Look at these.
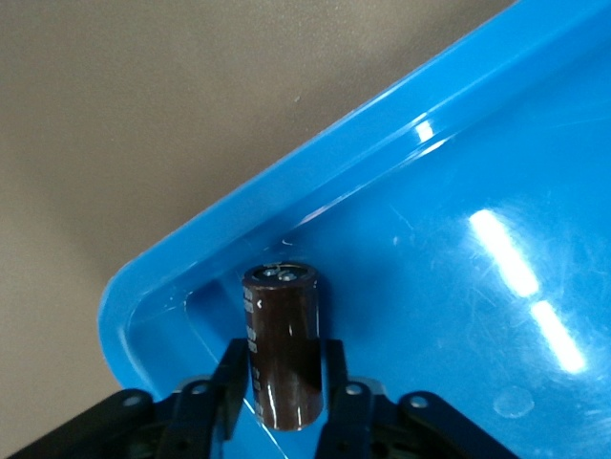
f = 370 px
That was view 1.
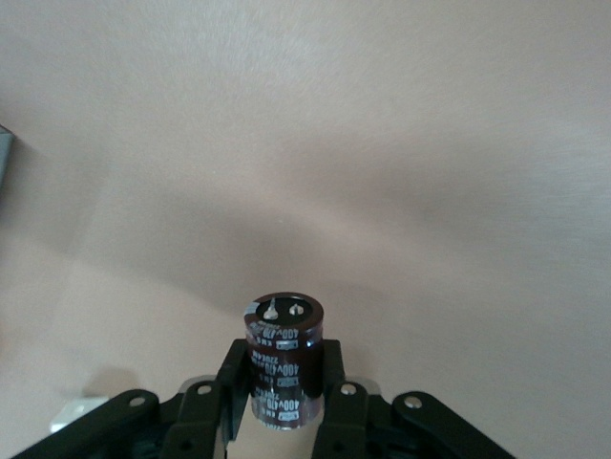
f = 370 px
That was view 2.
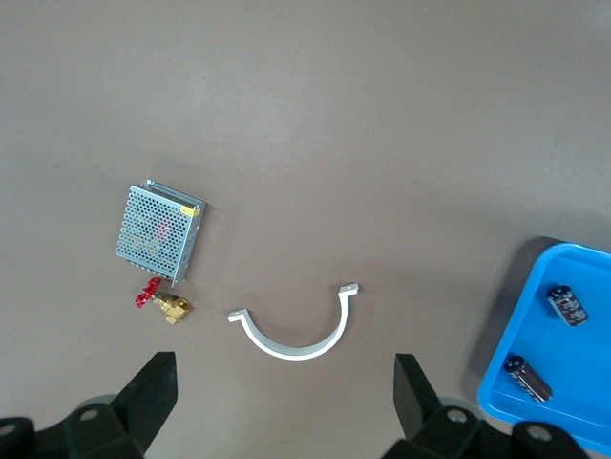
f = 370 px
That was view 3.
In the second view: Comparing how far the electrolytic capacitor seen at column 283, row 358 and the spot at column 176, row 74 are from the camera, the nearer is the electrolytic capacitor seen at column 283, row 358.
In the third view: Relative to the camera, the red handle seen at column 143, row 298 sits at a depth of 55.3 cm.
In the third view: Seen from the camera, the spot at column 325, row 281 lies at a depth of 54.4 cm.
